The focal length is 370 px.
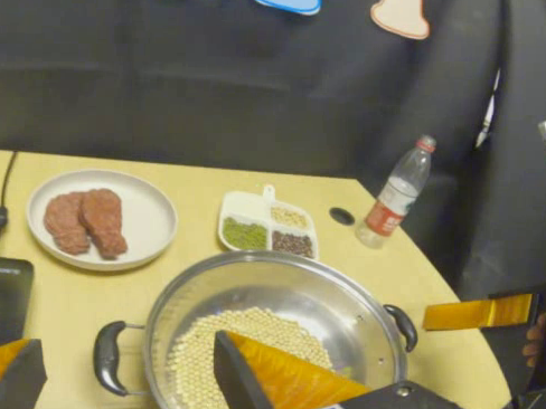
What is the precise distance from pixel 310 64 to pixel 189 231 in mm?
477

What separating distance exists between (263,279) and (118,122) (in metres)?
0.432

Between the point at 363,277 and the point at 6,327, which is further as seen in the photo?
the point at 363,277

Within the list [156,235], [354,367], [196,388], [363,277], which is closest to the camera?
[196,388]

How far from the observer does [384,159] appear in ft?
3.384

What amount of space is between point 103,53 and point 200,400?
0.605 m

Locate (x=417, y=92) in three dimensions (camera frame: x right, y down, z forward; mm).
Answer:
(447, -330, 932)

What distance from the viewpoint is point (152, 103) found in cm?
61.9

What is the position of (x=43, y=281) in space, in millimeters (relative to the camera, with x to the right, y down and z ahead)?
(-262, 114, 353)

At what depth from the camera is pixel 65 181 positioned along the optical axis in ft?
1.590

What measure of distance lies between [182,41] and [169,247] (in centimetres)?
40.9

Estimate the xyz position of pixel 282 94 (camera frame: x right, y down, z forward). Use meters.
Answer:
(0.031, -0.261, 0.738)

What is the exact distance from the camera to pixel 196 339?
371mm

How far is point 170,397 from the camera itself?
284 mm

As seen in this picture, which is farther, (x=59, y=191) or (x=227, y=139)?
(x=227, y=139)

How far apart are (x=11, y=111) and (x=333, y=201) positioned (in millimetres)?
706

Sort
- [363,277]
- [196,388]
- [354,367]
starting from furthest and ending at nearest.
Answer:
1. [363,277]
2. [354,367]
3. [196,388]

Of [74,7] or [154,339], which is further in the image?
[74,7]

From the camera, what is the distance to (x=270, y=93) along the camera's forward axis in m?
0.723

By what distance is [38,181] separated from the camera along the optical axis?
0.500 meters

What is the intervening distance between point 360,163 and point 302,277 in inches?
24.30

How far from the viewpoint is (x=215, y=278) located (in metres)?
0.403

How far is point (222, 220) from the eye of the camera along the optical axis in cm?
57.5
